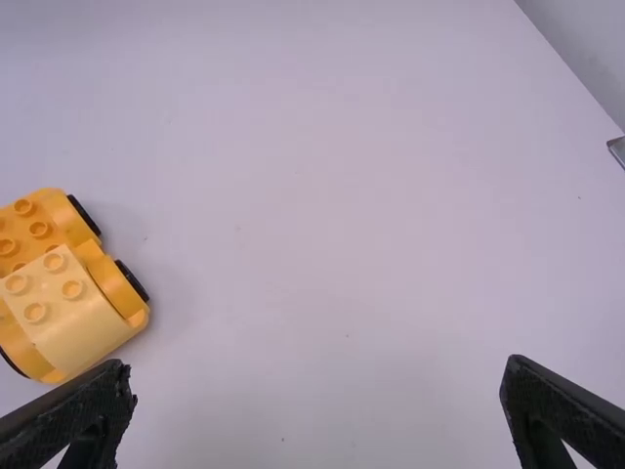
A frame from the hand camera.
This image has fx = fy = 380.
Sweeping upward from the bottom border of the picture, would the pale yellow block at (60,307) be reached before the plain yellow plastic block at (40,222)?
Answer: yes
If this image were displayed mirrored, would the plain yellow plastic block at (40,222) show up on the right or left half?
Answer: right
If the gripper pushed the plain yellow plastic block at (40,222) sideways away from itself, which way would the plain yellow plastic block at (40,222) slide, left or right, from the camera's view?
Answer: left
